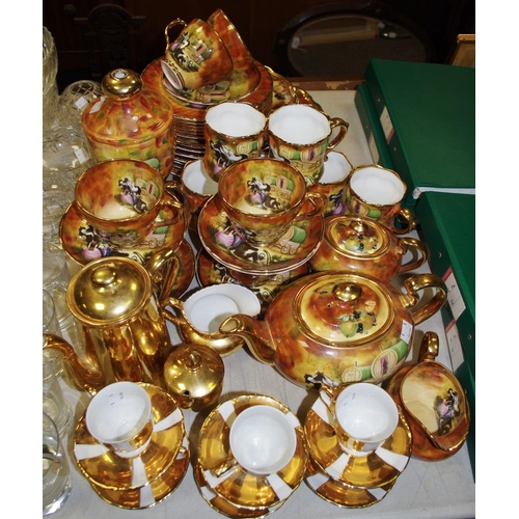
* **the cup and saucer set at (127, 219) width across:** 5.8 inches
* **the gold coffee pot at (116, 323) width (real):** 5.7 inches
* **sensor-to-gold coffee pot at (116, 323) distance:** 31.4 inches
